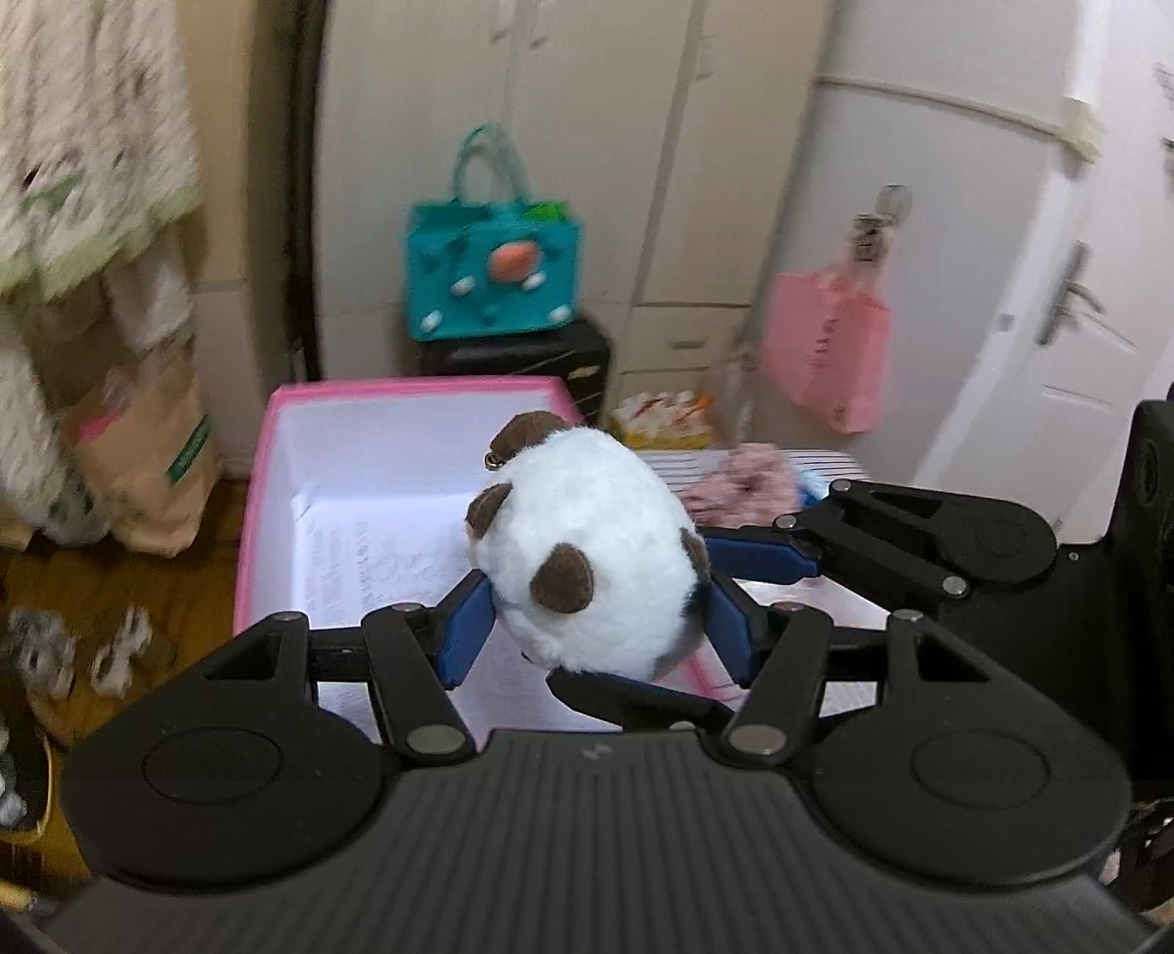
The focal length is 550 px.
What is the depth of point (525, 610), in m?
0.138
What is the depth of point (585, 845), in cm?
4.1
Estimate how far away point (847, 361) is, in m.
0.992
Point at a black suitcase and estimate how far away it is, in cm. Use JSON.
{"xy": [572, 352], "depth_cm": 99.6}
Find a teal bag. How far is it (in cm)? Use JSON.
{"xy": [483, 266], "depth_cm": 85.2}
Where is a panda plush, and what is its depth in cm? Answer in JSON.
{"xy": [588, 551], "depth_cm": 13.4}
